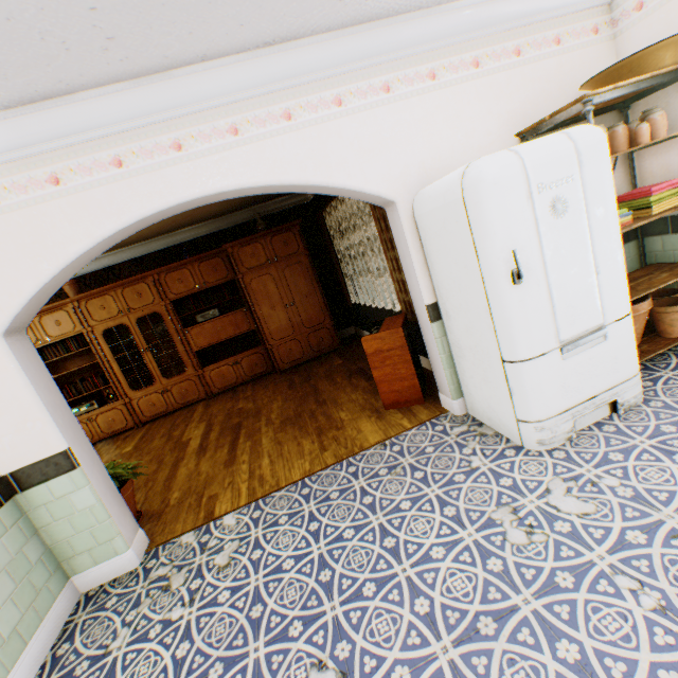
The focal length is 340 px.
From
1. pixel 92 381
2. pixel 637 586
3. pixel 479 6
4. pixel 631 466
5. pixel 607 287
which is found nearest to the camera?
pixel 637 586

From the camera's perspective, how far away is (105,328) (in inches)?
237

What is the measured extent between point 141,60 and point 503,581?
3.49m

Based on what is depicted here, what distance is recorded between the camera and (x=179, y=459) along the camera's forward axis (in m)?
4.44

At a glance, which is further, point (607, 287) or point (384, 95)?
point (384, 95)

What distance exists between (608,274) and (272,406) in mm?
4250

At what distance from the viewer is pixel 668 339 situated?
3.00 metres

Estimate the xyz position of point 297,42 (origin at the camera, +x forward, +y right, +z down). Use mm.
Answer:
(2303, -284, -2011)

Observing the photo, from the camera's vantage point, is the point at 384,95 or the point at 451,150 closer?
the point at 384,95

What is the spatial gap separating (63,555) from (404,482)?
2.67 meters

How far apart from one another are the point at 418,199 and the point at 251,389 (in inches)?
187

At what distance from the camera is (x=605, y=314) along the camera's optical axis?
92.7 inches

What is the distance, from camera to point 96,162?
7.38ft

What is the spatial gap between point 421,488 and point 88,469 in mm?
2536

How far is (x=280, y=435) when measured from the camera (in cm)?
409

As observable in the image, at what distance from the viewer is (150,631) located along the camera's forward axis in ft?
6.97

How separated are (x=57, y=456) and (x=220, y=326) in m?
4.14

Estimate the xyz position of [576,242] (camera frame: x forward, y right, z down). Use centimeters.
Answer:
(221, 155, -63)

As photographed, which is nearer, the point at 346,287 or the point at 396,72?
the point at 396,72

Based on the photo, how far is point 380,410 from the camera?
385cm

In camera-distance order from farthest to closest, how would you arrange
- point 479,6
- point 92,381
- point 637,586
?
1. point 92,381
2. point 479,6
3. point 637,586

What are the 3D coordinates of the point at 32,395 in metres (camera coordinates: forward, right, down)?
(2.38, -2.15, 0.40)

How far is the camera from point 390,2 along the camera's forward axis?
88.7 inches
